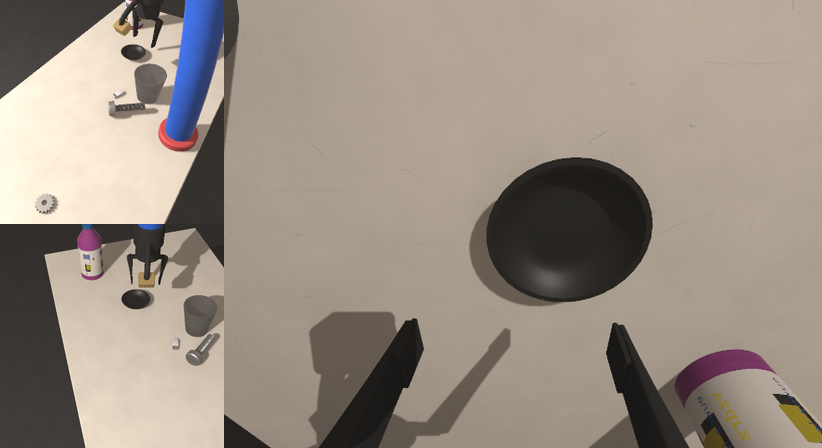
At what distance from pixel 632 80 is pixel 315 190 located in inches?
6.16

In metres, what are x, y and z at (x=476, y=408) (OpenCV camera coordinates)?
(-0.038, 0.150, 0.221)

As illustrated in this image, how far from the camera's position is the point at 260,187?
0.134 m

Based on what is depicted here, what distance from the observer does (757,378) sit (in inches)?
6.81

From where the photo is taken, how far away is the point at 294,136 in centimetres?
12.3

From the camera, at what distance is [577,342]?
0.613ft

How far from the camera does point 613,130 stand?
123 mm

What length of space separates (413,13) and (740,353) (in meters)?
0.274

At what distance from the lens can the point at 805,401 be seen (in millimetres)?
224

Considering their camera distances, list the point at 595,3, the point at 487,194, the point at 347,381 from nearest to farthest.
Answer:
the point at 595,3 < the point at 487,194 < the point at 347,381

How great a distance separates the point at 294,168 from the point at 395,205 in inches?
1.87

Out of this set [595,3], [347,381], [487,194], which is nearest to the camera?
[595,3]

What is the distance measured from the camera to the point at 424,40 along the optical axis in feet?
0.351

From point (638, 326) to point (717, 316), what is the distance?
52 mm

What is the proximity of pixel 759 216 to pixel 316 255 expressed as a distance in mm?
243

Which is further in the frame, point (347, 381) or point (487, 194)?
point (347, 381)

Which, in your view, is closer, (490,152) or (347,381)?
(490,152)

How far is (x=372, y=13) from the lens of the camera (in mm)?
103

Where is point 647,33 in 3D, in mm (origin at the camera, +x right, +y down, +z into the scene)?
(50, -76, 107)

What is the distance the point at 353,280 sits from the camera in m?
0.160

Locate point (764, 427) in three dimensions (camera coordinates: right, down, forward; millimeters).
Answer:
(137, 115, 152)

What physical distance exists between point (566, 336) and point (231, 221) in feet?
0.662
